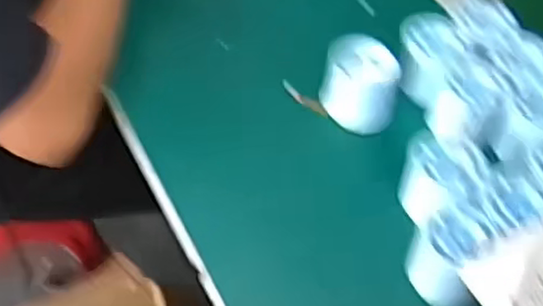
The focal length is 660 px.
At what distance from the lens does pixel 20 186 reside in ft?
2.64

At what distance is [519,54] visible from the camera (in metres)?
0.57

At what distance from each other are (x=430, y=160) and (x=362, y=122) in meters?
0.09

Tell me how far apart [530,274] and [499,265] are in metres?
0.02

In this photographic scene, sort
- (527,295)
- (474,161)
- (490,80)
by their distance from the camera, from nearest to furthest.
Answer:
(527,295) → (474,161) → (490,80)

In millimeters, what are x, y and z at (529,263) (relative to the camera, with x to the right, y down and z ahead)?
(148, 63, 380)

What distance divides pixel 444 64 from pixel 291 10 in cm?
18.4

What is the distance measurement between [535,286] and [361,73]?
0.25m

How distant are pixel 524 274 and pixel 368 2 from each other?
0.38m

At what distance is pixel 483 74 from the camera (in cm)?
55.5

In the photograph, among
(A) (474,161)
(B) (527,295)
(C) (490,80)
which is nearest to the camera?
(B) (527,295)

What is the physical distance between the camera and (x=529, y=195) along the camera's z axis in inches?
18.92

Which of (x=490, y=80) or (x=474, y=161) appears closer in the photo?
(x=474, y=161)

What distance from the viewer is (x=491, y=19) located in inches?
23.47

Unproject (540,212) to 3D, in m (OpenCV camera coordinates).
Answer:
(0.190, 0.042, 0.466)

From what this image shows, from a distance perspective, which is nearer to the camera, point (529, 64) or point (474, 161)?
point (474, 161)

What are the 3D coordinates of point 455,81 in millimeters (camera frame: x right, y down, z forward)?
(151, -58, 547)

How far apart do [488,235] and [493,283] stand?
75 mm

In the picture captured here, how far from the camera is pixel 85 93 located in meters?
0.58

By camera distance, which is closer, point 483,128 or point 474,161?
point 474,161

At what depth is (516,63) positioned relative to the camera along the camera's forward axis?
0.57 meters

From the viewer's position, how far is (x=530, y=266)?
1.244 ft

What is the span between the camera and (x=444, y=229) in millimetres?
459
